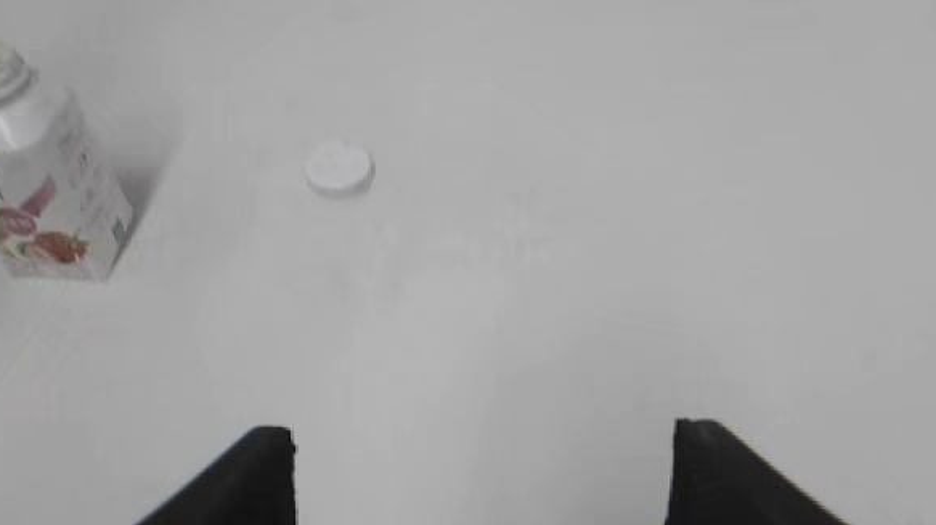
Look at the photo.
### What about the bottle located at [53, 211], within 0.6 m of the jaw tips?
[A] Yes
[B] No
[A]

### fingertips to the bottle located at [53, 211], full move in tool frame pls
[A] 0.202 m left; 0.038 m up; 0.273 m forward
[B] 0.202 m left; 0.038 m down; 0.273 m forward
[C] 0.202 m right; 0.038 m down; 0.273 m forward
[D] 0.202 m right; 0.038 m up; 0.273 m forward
[B]

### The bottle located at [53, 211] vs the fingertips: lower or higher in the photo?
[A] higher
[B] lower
[A]

